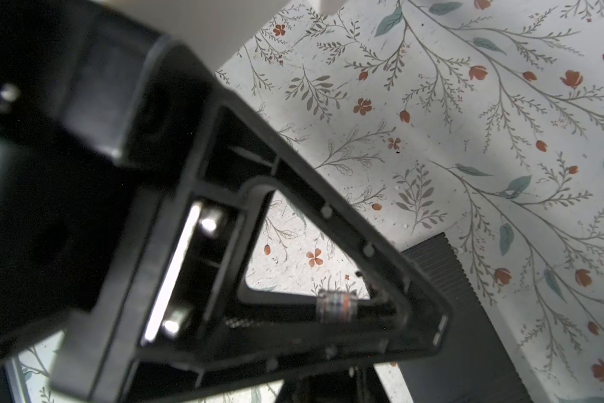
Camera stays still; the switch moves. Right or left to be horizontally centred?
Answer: left
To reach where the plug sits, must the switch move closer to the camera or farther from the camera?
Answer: closer
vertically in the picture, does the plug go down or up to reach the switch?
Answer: down
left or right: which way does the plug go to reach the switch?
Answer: right
